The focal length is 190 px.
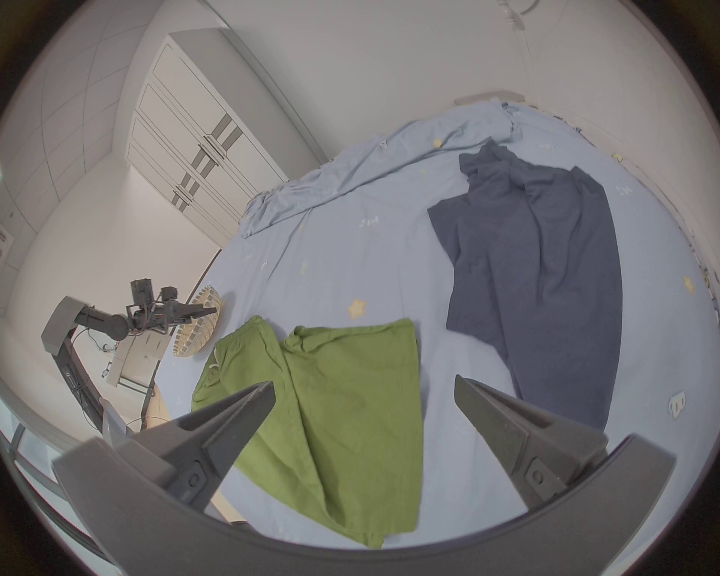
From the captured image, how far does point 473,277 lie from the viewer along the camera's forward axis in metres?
0.245

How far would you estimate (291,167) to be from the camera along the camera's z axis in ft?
4.109

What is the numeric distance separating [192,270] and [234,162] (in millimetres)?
2524

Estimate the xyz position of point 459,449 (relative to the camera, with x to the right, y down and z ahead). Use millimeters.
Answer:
(107, 171, 154)

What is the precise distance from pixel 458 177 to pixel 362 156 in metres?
0.388

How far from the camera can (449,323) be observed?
23.8cm

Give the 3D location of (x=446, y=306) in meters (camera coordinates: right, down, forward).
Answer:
(0.123, 0.026, 0.257)

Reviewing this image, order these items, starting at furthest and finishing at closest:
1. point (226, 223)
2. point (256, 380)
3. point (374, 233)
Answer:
point (226, 223)
point (374, 233)
point (256, 380)

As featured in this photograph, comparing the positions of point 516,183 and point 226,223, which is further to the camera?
point 226,223

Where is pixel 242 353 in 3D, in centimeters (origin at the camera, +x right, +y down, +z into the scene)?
(-24.6, 13.8, 36.2)

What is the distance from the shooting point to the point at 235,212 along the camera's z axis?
157.5cm

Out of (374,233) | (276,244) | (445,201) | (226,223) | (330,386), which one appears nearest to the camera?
(330,386)

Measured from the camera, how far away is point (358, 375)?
255 millimetres

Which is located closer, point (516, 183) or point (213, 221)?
point (516, 183)

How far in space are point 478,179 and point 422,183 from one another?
0.158 meters

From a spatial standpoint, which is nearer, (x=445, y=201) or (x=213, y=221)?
(x=445, y=201)

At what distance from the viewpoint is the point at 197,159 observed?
1.101 m

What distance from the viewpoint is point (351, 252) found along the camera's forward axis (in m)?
0.430

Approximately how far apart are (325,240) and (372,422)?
43.7 centimetres

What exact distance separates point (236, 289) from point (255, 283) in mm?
130

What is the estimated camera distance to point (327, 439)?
0.217m

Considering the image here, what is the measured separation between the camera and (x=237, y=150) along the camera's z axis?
1.052 meters

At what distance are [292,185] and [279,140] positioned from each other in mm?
652
